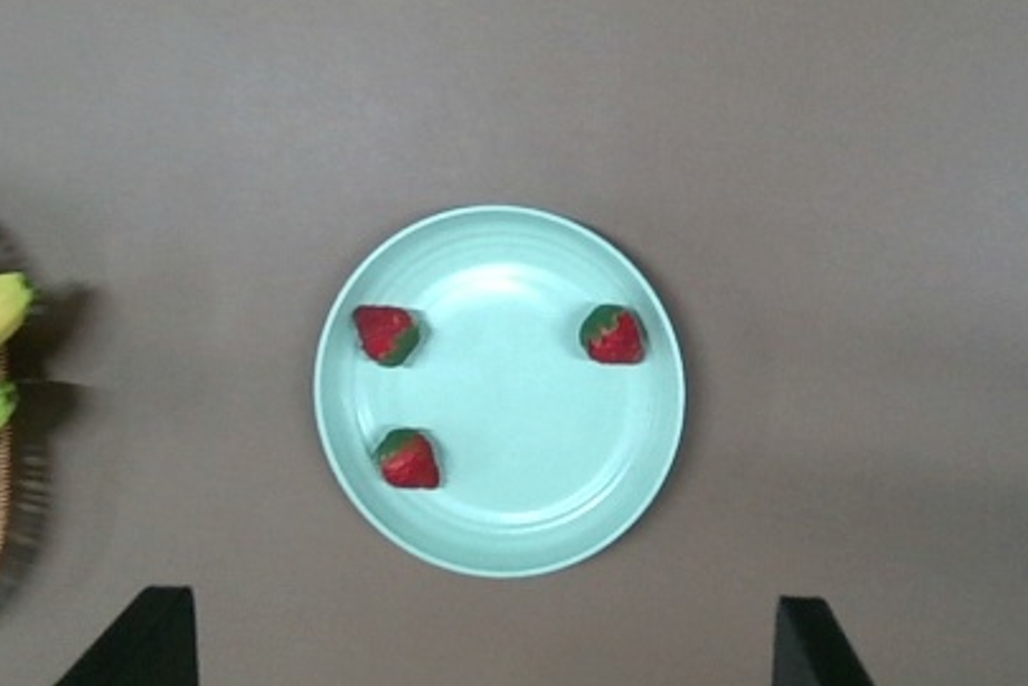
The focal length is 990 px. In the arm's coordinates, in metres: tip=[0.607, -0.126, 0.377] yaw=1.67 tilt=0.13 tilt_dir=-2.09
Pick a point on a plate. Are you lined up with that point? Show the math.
Plate: pixel (554, 440)
Where the gripper would land: (602, 384)
Gap right in the picture ~ -0.027 m
Gap up in the picture ~ -0.030 m
Picture right, in the arm's axes = (cos(yaw), sin(yaw)) = (cos(1.67), sin(1.67)) = (-0.099, 0.995)
Picture up, in the arm's axes = (-sin(yaw), cos(yaw)) = (-0.995, -0.099)
Move = gap right * picture right + gap up * picture up = -0.027 * (-0.099, 0.995) + (-0.030) * (-0.995, -0.099) = (0.033, -0.024) m
Goal = tip + move = (0.607, -0.126) + (0.033, -0.024) = (0.640, -0.150) m
Length of the move = sqrt(0.033**2 + (-0.024)**2) = 0.041 m
Lined up (within 0.02 m)? 0.041 >= 0.02, so no
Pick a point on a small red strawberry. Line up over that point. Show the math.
Small red strawberry: pixel (407, 466)
Where the gripper would land: (602, 384)
Gap right in the picture ~ -0.105 m
Gap up in the picture ~ -0.041 m
Picture right, in the arm's axes = (cos(yaw), sin(yaw)) = (cos(1.67), sin(1.67)) = (-0.099, 0.995)
Picture up, in the arm's axes = (-sin(yaw), cos(yaw)) = (-0.995, -0.099)
Move = gap right * picture right + gap up * picture up = -0.105 * (-0.099, 0.995) + (-0.041) * (-0.995, -0.099) = (0.051, -0.100) m
Goal = tip + move = (0.607, -0.126) + (0.051, -0.100) = (0.658, -0.226) m
Length of the move = sqrt(0.051**2 + (-0.100)**2) = 0.112 m
Lined up before moving (within 0.02 m)? 0.112 >= 0.02, so no
